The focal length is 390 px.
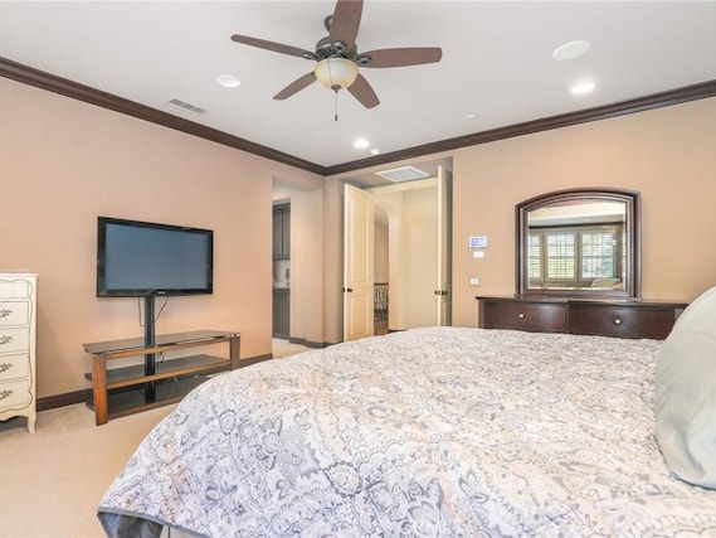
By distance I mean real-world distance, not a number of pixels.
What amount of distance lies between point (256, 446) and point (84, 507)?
4.57 ft

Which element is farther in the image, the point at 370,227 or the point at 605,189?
the point at 370,227

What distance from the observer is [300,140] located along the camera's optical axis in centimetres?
467

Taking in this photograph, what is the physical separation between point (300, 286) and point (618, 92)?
463cm

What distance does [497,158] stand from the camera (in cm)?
444

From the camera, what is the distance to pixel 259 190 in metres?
4.92

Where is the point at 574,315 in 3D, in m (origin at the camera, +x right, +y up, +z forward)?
(1.98, -0.43, 3.65)

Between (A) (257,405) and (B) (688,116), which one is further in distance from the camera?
(B) (688,116)

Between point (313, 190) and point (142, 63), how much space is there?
10.8 ft

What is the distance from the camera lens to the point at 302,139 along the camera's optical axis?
4.63m

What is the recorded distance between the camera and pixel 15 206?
9.71 ft

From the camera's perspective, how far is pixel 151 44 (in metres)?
2.69

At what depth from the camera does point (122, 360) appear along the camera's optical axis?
3.57m

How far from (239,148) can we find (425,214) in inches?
153

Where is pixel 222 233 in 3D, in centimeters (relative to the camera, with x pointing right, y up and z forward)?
(-159, 41, 446)

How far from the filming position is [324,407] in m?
1.08

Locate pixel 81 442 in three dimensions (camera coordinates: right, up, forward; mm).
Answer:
(-1845, -1156, 2500)

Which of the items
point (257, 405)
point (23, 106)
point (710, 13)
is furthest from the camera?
point (23, 106)

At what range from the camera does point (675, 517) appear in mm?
631

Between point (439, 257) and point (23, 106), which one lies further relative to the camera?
point (439, 257)

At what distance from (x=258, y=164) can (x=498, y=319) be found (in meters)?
3.40

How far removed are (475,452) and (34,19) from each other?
11.4ft

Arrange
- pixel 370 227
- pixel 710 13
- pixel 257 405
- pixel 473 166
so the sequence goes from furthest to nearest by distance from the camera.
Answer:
pixel 370 227, pixel 473 166, pixel 710 13, pixel 257 405
